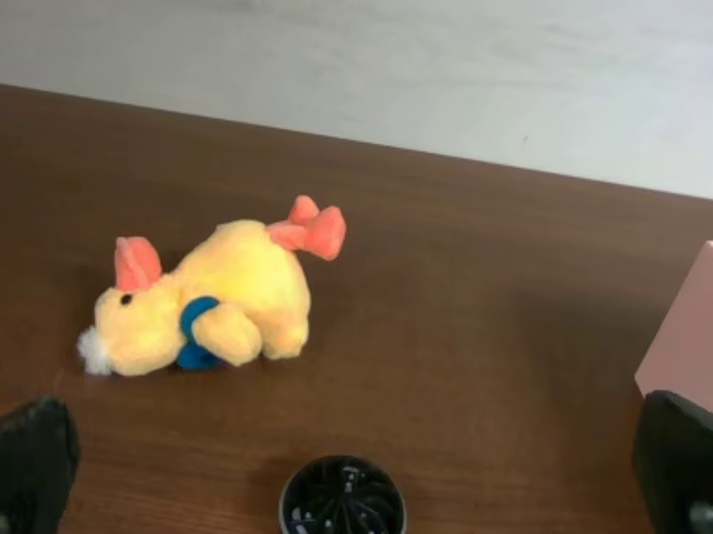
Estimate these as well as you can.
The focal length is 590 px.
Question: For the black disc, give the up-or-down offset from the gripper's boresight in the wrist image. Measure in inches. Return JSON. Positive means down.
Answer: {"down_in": 5.4}

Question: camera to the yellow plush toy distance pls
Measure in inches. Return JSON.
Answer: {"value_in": 11.8}

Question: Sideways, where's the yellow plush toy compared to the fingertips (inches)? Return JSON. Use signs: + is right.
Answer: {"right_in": -3.0}

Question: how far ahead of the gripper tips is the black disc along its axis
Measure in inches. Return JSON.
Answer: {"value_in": 3.6}

